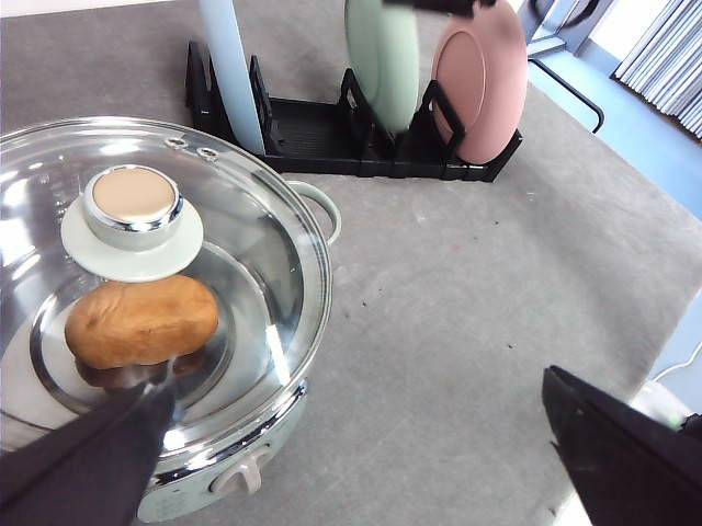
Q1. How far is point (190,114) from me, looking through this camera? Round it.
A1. about 60 centimetres

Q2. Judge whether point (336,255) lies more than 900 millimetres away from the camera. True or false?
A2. false

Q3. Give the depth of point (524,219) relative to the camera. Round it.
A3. about 69 centimetres

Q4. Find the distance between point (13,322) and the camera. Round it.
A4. about 34 centimetres

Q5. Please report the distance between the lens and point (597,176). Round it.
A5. about 83 centimetres

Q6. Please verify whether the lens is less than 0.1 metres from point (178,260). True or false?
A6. false

